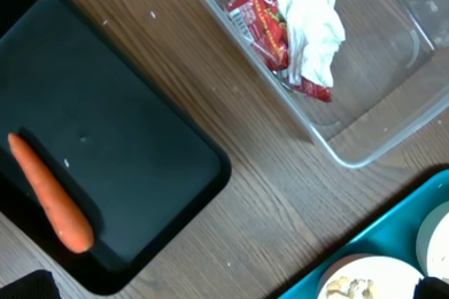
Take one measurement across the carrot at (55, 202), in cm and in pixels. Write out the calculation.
True size ≈ 13.9 cm
Edge pixels: (9, 133), (87, 250)
Size in the image = √((87 - 9)² + (250 - 133)²) = 141 px
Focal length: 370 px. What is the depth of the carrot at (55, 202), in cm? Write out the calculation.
Depth = focal length × true size / size in the image = 370 × 13.9 / 141 = 36.5 cm
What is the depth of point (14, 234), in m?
0.39
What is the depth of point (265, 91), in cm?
38.3
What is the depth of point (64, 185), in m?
0.38
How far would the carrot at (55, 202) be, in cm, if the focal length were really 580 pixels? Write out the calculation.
Depth = focal length × true size / size in the image = 580 × 13.9 / 141 = 57.2 cm
